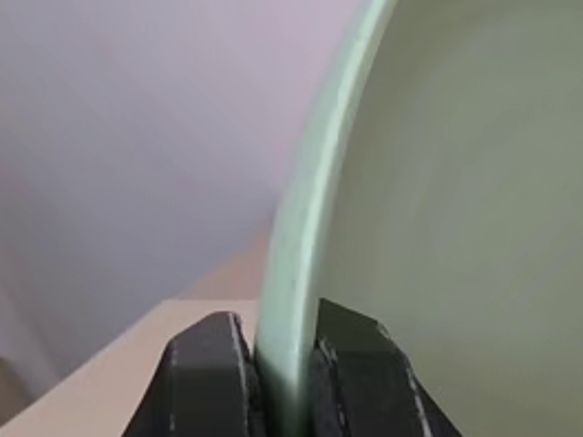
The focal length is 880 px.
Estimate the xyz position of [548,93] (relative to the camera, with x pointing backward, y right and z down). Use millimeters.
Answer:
(-147, 41, -20)

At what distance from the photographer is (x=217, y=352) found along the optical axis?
0.254ft

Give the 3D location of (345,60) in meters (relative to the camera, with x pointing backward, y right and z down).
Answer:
(-0.090, 0.005, -0.016)

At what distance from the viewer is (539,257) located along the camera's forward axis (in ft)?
0.475

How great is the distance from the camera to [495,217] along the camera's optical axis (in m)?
0.138

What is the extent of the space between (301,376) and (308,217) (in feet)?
0.050

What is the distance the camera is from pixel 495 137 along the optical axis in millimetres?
139

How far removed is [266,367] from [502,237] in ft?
0.222

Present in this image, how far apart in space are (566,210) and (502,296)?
2.2cm

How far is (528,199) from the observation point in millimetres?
144

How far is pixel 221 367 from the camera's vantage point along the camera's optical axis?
7.6 cm

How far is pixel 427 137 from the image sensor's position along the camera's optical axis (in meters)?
0.129

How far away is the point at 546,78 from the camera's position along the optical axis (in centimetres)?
14.7

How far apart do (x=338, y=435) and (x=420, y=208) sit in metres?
0.062

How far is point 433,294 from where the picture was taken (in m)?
0.127

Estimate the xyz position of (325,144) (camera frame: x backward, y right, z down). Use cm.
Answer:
(-8.5, 0.3, -0.7)
